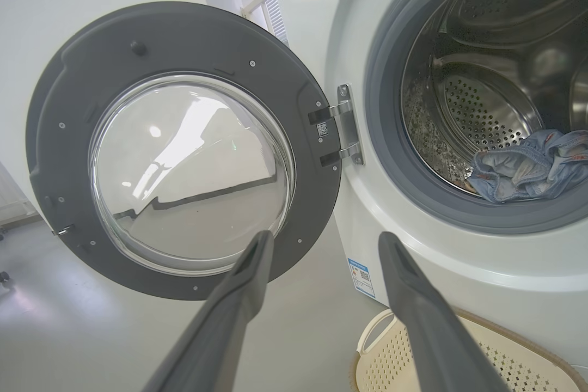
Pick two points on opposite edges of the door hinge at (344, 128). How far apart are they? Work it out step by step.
Actual size ~ 11.8 cm
Edges: (337, 87), (350, 157)
Size in the image = sqrt((350 - 337)**2 + (157 - 87)**2) = 71 px
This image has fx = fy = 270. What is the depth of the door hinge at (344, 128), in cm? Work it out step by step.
Distance = focal length * actual size / size in the image = 270 * 11.8 / 71 = 44.9 cm
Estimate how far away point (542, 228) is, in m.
0.319
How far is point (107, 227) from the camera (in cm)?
39.2
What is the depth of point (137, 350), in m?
0.732
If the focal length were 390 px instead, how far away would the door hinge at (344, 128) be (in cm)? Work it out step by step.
Distance = focal length * actual size / size in the image = 390 * 11.8 / 71 = 64.8 cm
